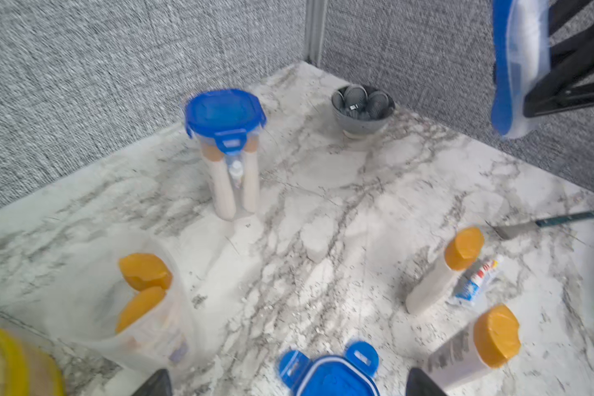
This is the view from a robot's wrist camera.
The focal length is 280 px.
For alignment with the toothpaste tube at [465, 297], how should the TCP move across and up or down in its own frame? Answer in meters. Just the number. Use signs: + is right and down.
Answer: [+0.215, +0.132]
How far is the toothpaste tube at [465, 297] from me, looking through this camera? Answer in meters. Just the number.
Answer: 0.327
